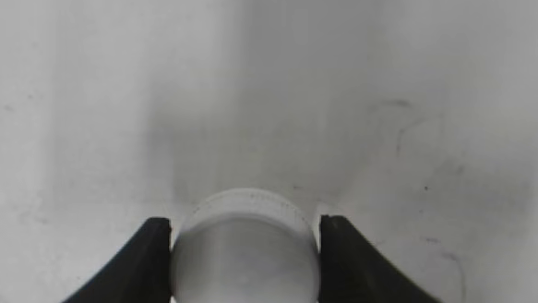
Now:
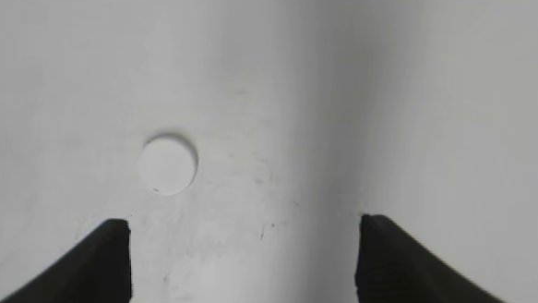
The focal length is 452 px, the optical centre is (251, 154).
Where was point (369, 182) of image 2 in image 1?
out of view
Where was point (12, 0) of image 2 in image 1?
out of view
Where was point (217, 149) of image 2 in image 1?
hidden
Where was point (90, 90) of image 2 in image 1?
[35, 101]
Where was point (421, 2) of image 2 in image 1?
out of view
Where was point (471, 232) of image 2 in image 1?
out of view
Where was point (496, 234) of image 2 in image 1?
out of view
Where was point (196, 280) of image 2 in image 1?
out of view
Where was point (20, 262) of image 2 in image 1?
out of view
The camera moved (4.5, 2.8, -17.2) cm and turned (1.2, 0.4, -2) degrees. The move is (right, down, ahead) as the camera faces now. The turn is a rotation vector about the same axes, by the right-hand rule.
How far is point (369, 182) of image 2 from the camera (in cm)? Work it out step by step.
In image 1: out of view, so can't triangulate
Estimated depth ≈ 30.4 cm
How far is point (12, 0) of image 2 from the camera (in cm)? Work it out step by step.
In image 1: out of view, so can't triangulate
Estimated depth ≈ 29.4 cm
